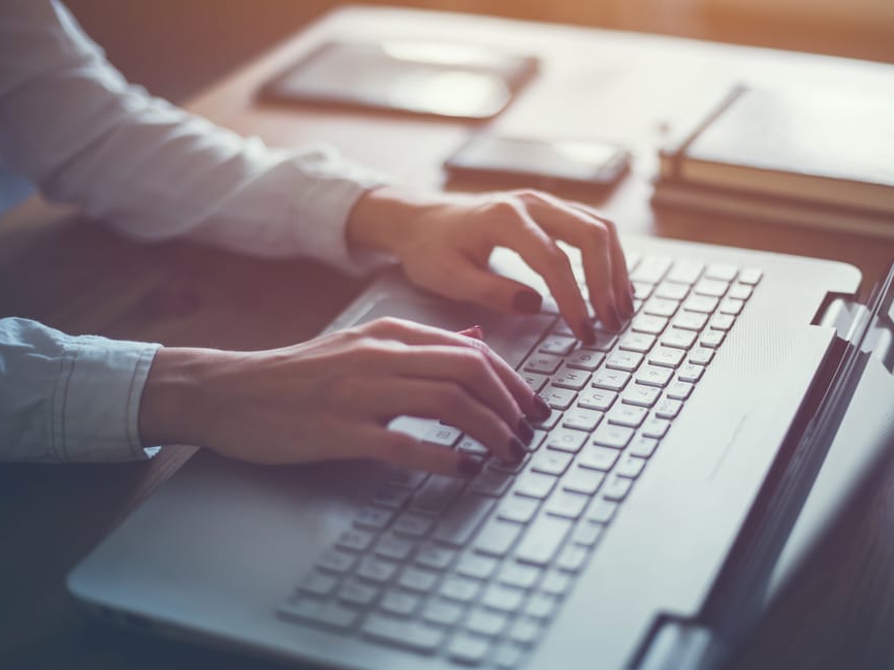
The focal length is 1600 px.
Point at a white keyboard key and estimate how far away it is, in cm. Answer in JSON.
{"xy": [403, 633], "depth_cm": 67.2}
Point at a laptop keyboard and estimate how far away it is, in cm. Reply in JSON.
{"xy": [538, 504], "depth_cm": 72.7}
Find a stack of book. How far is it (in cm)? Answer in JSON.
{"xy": [817, 158], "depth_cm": 95.8}
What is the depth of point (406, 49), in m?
1.23
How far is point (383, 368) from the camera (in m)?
0.76
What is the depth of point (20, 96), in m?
1.02
